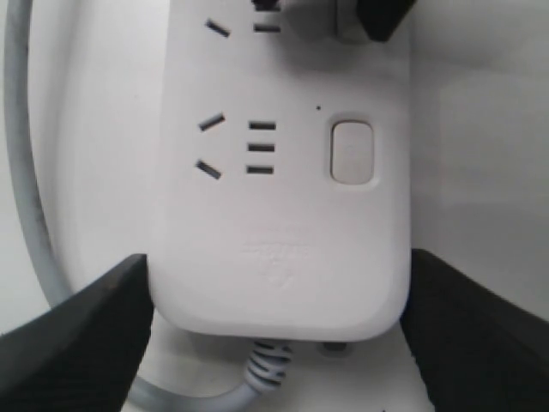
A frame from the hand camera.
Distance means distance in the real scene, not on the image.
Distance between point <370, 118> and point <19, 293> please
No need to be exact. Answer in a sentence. Taking depth into account, point <370, 118> and point <19, 293> are 0.12 meters apart.
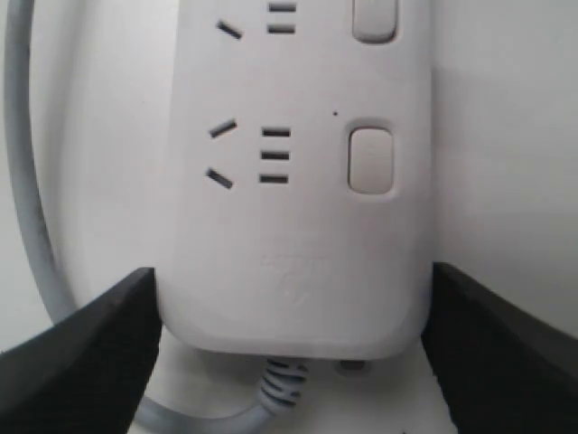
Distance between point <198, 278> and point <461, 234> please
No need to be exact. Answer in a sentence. Taking depth into account, point <198, 278> and point <461, 234> are 0.08 meters apart.
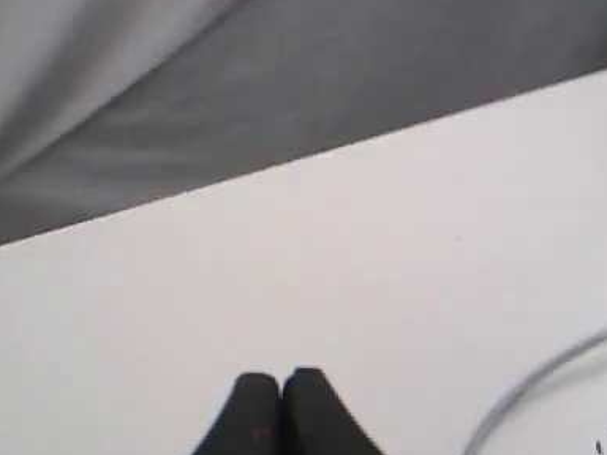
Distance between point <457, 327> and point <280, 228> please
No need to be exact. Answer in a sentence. Taking depth into account, point <457, 327> and point <280, 228> are 0.18 meters apart.
